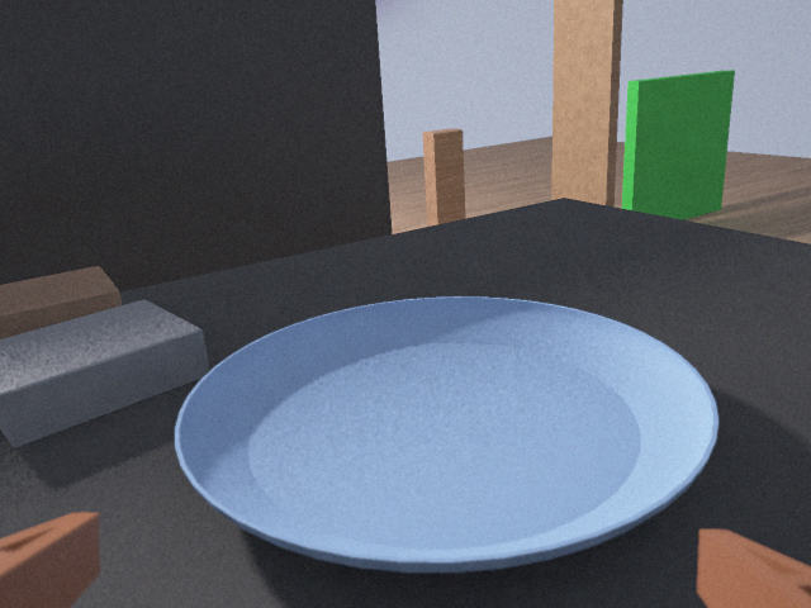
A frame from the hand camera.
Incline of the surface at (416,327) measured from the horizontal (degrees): 27
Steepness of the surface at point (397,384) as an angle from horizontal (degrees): 0
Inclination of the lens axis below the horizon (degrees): 20
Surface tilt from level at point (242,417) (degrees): 23
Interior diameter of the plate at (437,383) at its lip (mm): 190
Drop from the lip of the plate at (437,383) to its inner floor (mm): 16
